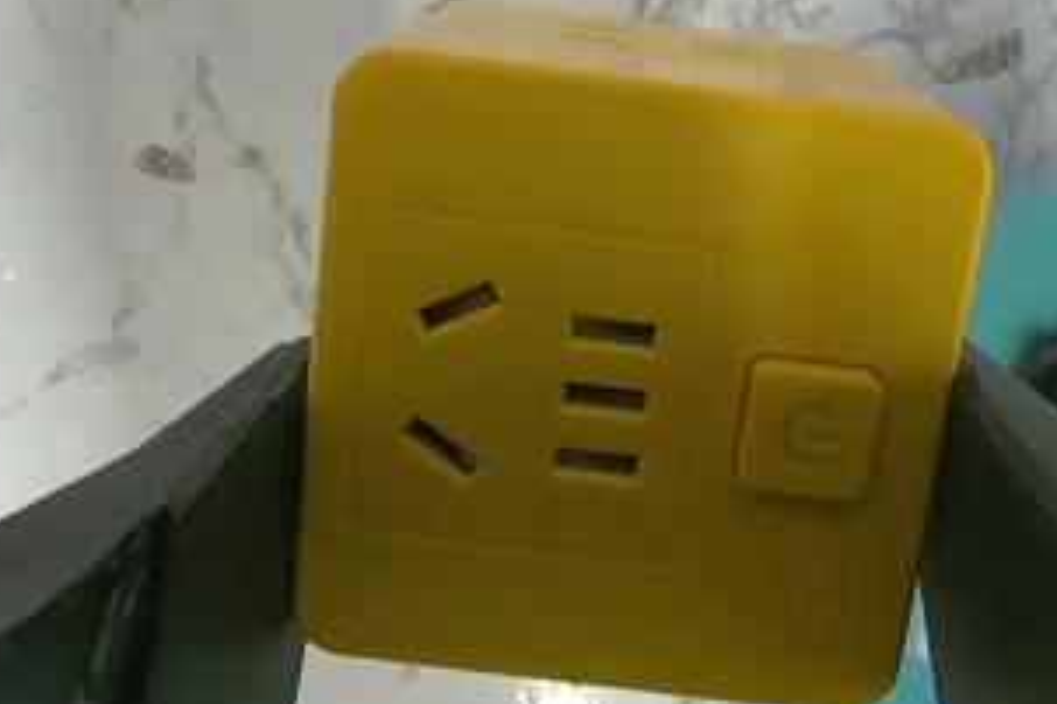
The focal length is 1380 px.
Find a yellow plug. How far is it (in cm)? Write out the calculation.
Pixel: (635, 355)
Edge pixels: (317, 318), (946, 392)
Apparent span = √((946 - 317)² + (392 - 318)²) = 633 px
Real span ≈ 5.6 cm
Distance from the camera = focal length · real span / apparent span = 1380 · 5.6 / 633 = 12.2 cm
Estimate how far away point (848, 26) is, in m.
0.306
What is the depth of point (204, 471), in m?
0.105
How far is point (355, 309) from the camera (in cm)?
12.0
